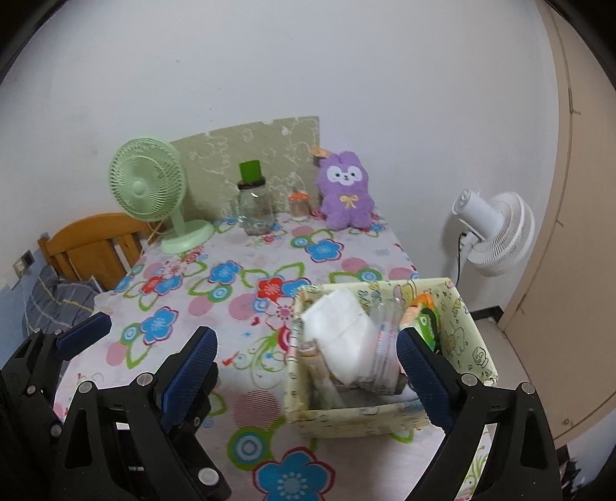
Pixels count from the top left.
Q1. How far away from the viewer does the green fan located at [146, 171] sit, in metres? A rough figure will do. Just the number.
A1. 0.40

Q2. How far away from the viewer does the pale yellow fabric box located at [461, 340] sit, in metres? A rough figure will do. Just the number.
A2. 0.21

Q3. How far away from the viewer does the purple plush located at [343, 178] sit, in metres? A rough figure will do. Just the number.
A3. 0.57

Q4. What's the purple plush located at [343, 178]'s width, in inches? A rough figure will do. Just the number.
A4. 5

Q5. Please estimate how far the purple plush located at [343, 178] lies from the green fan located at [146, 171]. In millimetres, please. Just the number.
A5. 470

